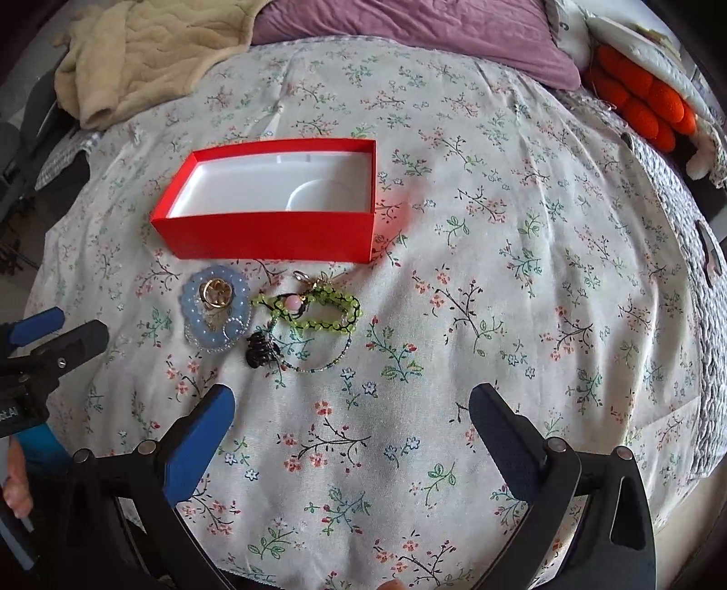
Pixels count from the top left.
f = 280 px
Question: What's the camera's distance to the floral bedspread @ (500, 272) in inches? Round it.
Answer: 8 inches

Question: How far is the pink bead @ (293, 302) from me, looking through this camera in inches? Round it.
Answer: 8 inches

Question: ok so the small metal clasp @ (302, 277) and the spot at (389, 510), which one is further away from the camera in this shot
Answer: the small metal clasp @ (302, 277)

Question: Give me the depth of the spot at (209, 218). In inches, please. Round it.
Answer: 7 inches

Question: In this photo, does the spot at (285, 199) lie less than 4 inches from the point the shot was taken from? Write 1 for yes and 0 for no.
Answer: 0

